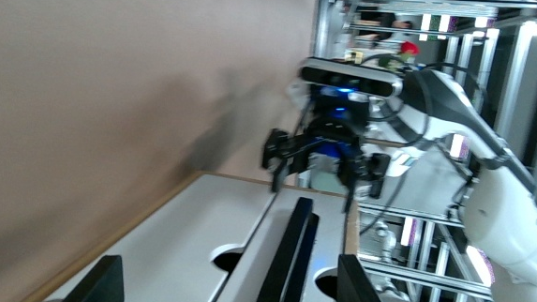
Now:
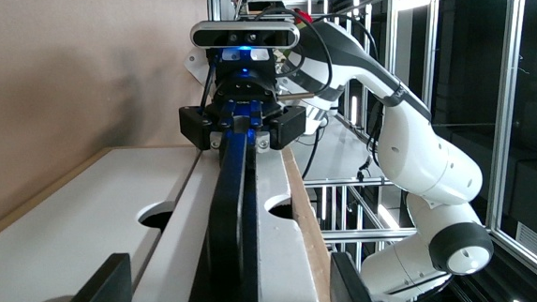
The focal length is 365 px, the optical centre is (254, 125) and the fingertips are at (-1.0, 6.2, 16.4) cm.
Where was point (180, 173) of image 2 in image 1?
[257, 209]
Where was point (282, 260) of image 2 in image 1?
out of view
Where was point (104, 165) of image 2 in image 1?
[193, 191]
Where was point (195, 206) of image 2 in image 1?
[258, 258]
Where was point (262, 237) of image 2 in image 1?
out of view
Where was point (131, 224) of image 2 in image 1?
[205, 263]
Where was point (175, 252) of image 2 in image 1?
out of view
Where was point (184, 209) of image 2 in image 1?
[249, 259]
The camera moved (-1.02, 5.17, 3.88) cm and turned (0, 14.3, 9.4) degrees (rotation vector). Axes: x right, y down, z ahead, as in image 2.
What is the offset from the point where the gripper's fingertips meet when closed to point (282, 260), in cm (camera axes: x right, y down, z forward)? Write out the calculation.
Same point in image 1: out of view, so can't triangulate
Estimated depth: about 18.5 cm
Right of the camera = (x - centre x) * depth / focal length = (282 - 254) * 18.5 / 365 = 1.4 cm
Down from the camera = (y - centre y) * depth / focal length = (260 - 125) * 18.5 / 365 = 6.8 cm
Offset = (right, down, depth) - fingertips = (1.4, 6.8, 18.5) - (-1.0, 6.2, 16.4) = (2.4, 0.6, 2.1) cm
Between the fingers? no
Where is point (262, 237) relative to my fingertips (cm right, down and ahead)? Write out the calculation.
Same point in image 1: out of view, so can't triangulate
Estimated depth: about 20.7 cm
Right of the camera = (x - centre x) * depth / focal length = (262 - 254) * 20.7 / 365 = 0.5 cm
Down from the camera = (y - centre y) * depth / focal length = (237 - 125) * 20.7 / 365 = 6.4 cm
Offset = (right, down, depth) - fingertips = (0.5, 6.4, 20.7) - (-1.0, 6.2, 16.4) = (1.5, 0.2, 4.3) cm
Between the fingers? no
